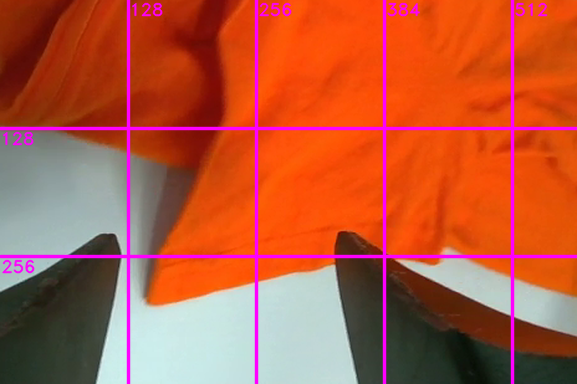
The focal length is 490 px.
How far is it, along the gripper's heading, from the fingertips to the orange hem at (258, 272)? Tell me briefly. 2.5 centimetres in the pointing direction.
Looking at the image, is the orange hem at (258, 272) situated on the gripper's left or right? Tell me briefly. Right.
